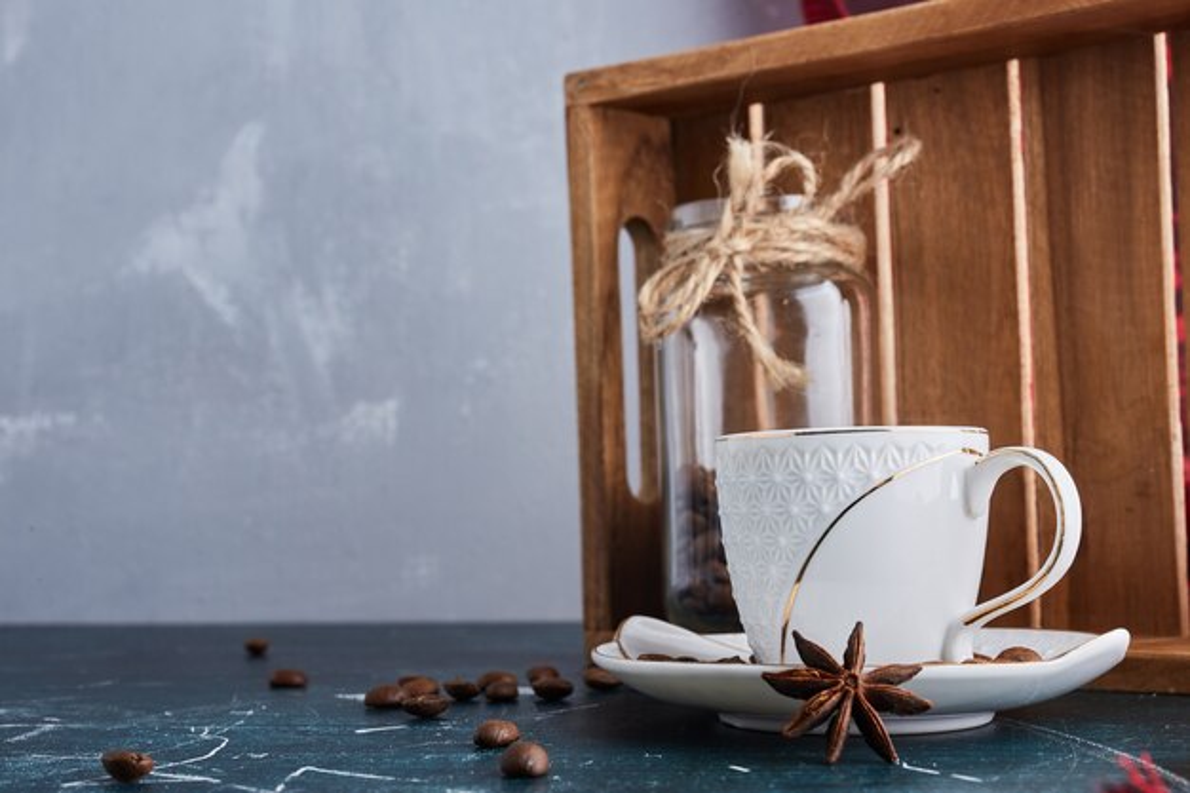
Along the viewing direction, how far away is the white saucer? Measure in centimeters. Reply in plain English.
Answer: About 55.7 cm from the camera.
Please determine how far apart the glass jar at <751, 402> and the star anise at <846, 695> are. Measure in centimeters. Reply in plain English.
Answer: About 18.0 cm apart.
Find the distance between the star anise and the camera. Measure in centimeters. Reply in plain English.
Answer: Estimated at 55.7 cm.
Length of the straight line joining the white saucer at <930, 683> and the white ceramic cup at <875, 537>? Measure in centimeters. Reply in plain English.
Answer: About 4.0 cm apart.
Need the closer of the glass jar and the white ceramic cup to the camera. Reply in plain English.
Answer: That's the white ceramic cup.
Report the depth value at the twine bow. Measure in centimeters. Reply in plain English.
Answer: About 69.3 cm from the camera.
